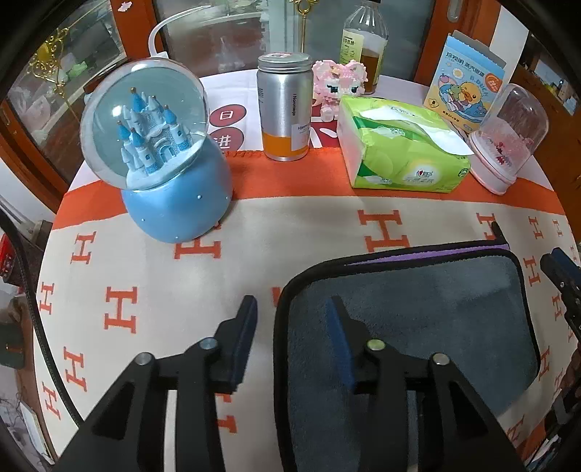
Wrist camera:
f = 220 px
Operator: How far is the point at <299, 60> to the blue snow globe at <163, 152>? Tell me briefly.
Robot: Around 0.135 m, point to point.
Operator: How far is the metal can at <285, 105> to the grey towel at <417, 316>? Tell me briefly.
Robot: Around 0.217 m, point to point.
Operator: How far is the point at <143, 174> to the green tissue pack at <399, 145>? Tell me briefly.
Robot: Around 0.209 m, point to point.
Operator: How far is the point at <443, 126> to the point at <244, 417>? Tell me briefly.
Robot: Around 0.339 m, point to point.
